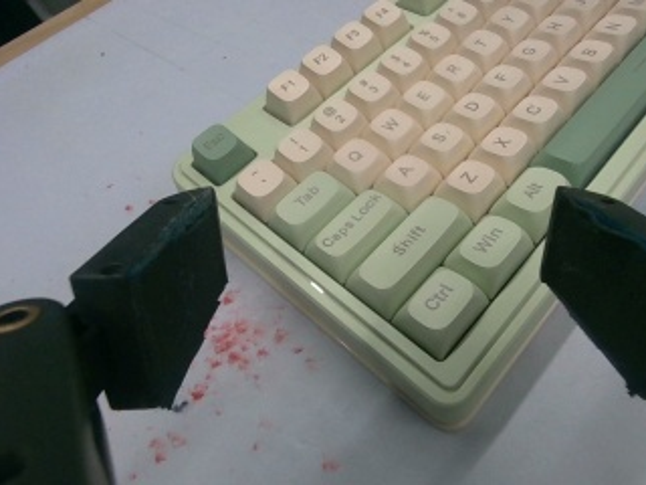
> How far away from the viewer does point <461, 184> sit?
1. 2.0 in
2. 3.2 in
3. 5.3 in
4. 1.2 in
3
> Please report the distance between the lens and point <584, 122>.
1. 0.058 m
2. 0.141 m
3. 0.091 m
2
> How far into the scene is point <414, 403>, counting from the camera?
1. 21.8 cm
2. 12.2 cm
2
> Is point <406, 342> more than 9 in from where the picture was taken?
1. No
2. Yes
1
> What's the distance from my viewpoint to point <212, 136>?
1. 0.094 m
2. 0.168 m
2
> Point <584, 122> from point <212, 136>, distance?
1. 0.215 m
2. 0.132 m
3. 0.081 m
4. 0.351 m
2
